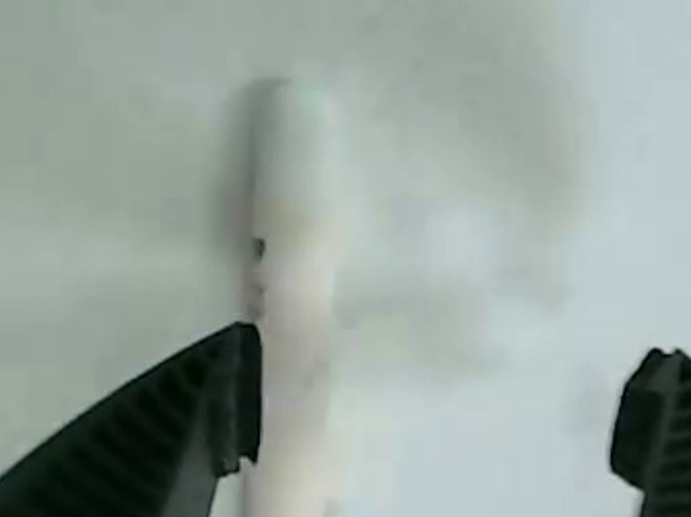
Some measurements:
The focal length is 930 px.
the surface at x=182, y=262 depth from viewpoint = 14.0 cm
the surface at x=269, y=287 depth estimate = 13.7 cm
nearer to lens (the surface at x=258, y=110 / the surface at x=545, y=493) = The surface at x=258, y=110
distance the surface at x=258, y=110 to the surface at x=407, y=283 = 3.6 cm
